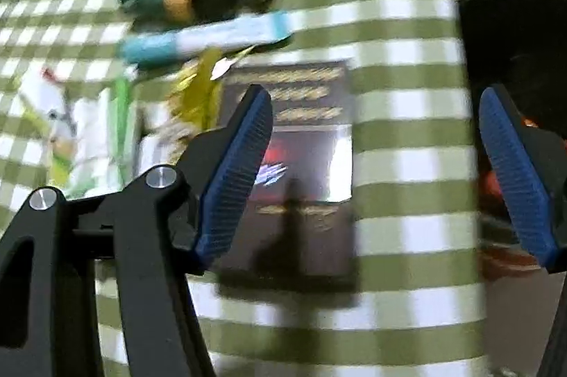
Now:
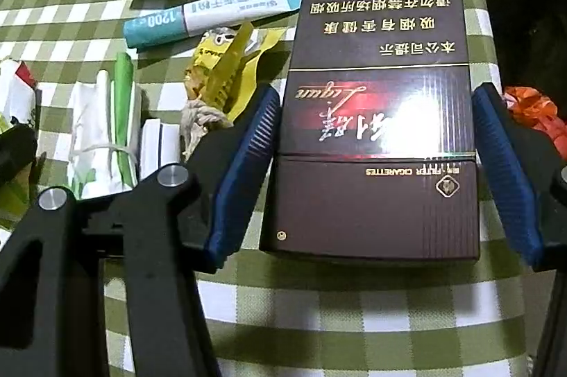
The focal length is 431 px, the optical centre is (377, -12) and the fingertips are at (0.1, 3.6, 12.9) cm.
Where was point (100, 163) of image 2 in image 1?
[101, 172]
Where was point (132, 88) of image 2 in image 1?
[131, 106]
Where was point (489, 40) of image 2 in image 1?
[461, 67]
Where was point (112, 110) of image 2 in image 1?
[112, 125]
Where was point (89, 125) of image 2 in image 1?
[91, 138]
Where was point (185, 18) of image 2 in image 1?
[180, 43]
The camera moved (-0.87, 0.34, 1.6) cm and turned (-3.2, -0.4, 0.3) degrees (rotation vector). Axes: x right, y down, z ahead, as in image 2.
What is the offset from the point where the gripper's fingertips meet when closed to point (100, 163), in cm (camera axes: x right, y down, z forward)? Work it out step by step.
In image 1: (101, 172)
Lens distortion: too large to triangulate
Depth ≈ 11.4 cm
Right of the camera ≈ -9.4 cm
Down from the camera ≈ 5.9 cm
From the fingertips = (right, down, depth) - fingertips = (-9.4, 5.9, 11.4) - (0.1, 3.6, 12.9) = (-9.5, 2.3, -1.5) cm
Would the fingertips close on that exact spot? no
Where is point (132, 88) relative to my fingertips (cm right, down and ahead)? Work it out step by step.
In image 1: (131, 106)
Lens distortion: too large to triangulate
Depth ≈ 14.6 cm
Right of the camera ≈ -9.6 cm
Down from the camera ≈ 3.9 cm
From the fingertips = (right, down, depth) - fingertips = (-9.6, 3.9, 14.6) - (0.1, 3.6, 12.9) = (-9.7, 0.3, 1.7) cm
Would the fingertips close on that exact spot? no
